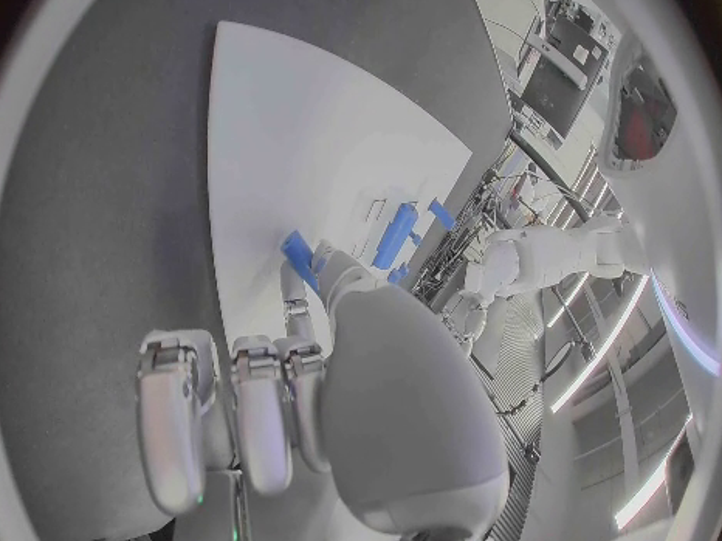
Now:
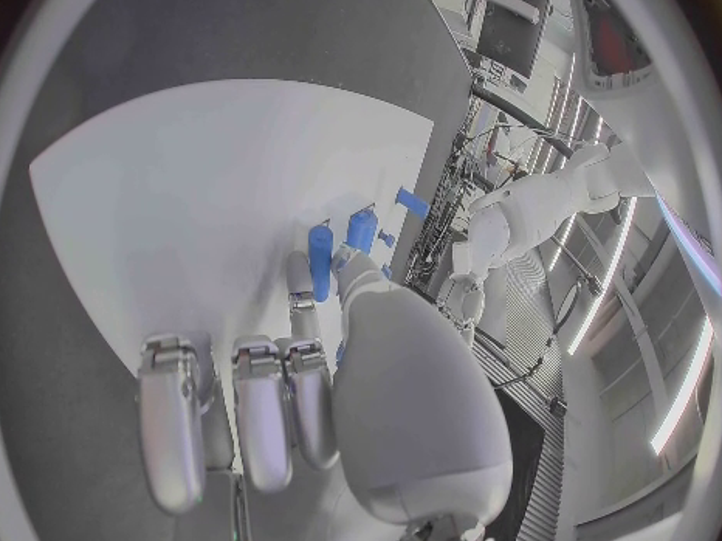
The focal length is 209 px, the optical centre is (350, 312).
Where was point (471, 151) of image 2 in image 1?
[497, 189]
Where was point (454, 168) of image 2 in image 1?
[479, 199]
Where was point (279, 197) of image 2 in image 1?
[359, 167]
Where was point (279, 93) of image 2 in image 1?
[383, 93]
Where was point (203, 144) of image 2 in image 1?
[333, 104]
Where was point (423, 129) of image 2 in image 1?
[462, 156]
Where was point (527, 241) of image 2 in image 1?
[533, 281]
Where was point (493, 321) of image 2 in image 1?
[487, 351]
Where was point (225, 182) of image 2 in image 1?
[335, 137]
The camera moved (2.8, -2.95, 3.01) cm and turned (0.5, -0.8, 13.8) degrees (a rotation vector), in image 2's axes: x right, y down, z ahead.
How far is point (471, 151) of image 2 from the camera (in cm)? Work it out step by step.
Same point in image 1: (497, 189)
Lens distortion: too large to triangulate
Depth by eye ≈ 68.9 cm
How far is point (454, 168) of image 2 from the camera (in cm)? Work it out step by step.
Same point in image 1: (479, 199)
Lens distortion: too large to triangulate
Depth by eye ≈ 58.5 cm
